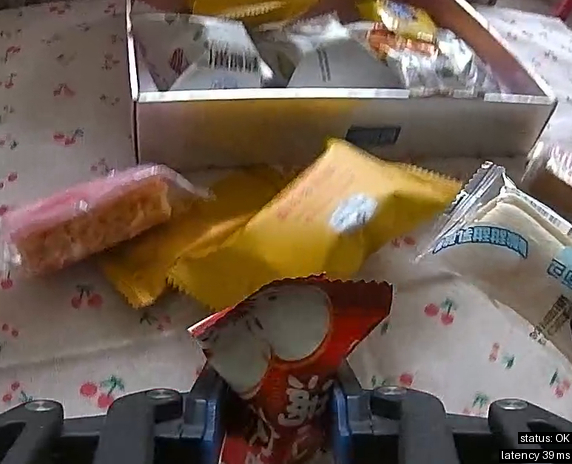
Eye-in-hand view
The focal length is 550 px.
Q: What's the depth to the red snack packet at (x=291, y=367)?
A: About 0.122 m
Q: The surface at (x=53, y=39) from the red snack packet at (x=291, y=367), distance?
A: About 0.330 m
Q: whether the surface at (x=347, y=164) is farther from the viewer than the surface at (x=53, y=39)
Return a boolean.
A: False
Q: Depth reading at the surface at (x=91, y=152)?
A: About 0.286 m
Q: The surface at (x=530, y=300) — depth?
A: About 0.180 m
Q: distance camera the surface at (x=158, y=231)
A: About 0.242 m
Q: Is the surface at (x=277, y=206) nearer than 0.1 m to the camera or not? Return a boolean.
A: False
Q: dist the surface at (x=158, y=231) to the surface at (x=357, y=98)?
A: About 0.118 m
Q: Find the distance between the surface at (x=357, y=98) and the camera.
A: About 0.271 m
